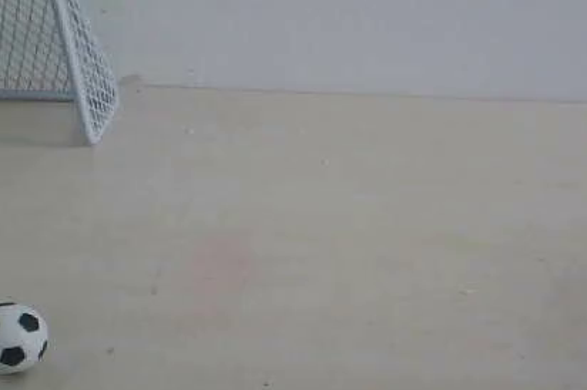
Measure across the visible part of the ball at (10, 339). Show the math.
Physical span ≈ 3.7 cm
Edge pixels: (3, 374), (18, 303)
Span in the image = √((18 − 3)² + (374 − 303)²) = 73 px
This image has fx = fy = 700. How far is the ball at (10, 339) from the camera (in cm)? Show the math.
Distance = focal length × physical span ÷ span in the image = 700 × 3.7 ÷ 73 = 35.5 cm
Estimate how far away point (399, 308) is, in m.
0.411
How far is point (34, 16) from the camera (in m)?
0.583
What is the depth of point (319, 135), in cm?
58.9
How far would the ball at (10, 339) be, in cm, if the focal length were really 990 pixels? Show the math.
Distance = focal length × physical span ÷ span in the image = 990 × 3.7 ÷ 73 = 50.2 cm
